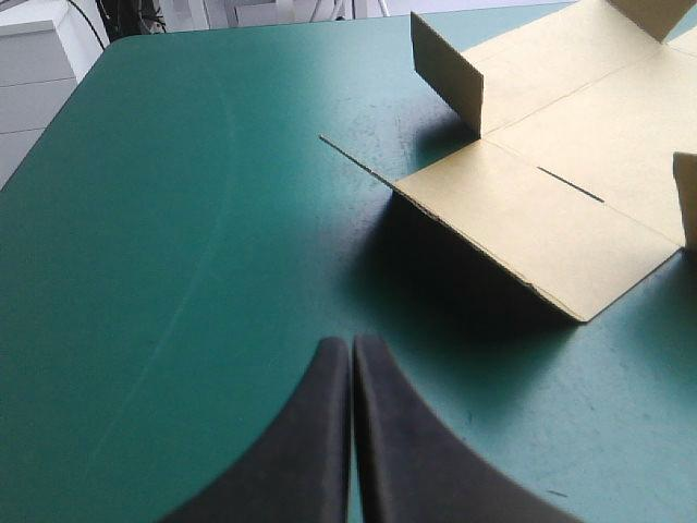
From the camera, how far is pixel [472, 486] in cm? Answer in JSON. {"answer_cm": 6.4}
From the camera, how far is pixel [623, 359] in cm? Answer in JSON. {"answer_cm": 30.3}
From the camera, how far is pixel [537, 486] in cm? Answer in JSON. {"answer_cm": 25.6}
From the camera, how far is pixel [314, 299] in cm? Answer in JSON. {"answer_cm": 35.2}
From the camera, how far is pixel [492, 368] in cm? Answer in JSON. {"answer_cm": 30.4}
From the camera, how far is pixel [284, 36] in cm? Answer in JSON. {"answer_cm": 67.8}
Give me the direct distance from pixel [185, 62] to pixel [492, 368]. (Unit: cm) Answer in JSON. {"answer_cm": 51.4}
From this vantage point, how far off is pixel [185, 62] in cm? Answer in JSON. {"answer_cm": 64.1}
